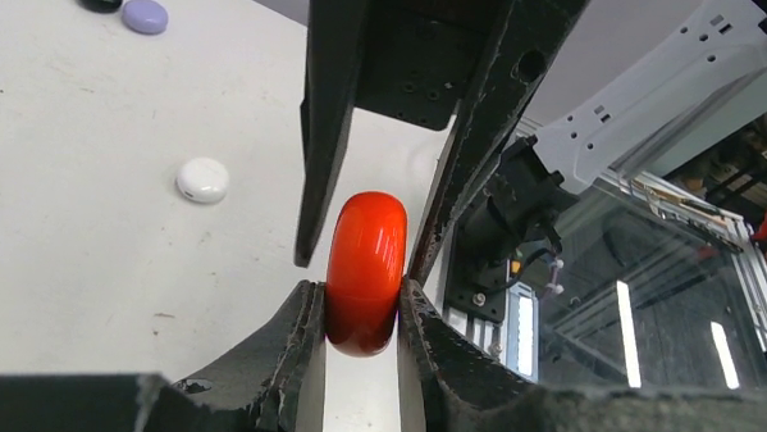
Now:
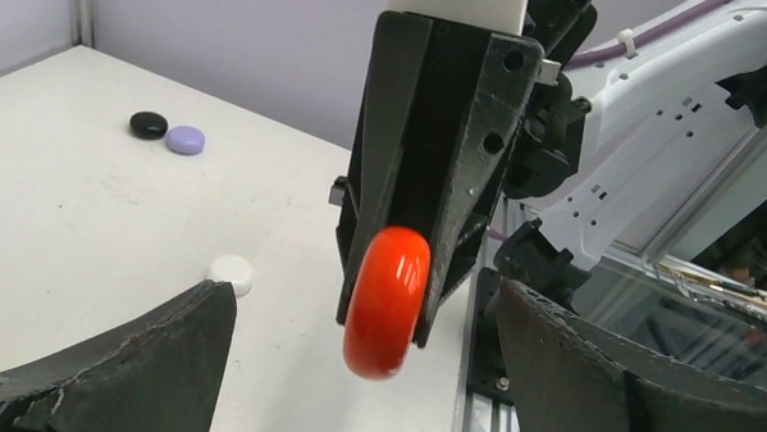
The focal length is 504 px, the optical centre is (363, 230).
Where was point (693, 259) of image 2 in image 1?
[665, 175]
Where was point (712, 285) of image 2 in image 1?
[680, 203]
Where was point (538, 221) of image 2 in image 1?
[533, 138]
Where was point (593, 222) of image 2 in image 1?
[590, 145]
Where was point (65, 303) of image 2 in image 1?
[20, 207]
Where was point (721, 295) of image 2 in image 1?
[686, 213]
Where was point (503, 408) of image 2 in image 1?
[478, 322]
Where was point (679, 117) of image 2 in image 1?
[704, 38]
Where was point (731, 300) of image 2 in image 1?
[695, 219]
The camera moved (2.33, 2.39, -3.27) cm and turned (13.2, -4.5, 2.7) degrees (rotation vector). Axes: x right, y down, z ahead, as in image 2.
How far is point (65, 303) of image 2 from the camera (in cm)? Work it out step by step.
In image 1: (20, 207)
Lens distortion: small
Without the rotation = (20, 207) rotated by (-13.2, 4.5, -2.7) degrees = (71, 337)
Parallax in y = 337 - 303 = 34 px
Pixels from centre = 337 - 230 = 107 px
Depth = (focal length · move down - pixels from centre · move ahead) / parallax = (504 · 2.39 - 107 · (-3.27)) / 34 = (1204.56 - (-349.89)) / 34 = 1554.45 / 34 = 45.7 cm
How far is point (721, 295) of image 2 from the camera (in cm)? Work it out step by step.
In image 1: (686, 213)
Lens distortion: small
Without the rotation = (686, 213) rotated by (-13.2, 4.5, -2.7) degrees = (752, 315)
Parallax in x = 752 - 721 = 31 px
Pixels from centre = 752 - 363 = 389 px
Depth = (focal length · move right - pixels from centre · move ahead) / parallax = (504 · 2.33 - 389 · (-3.27)) / 31 = (1174.32 - (-1272.03)) / 31 = 2446.35 / 31 = 78.9 cm
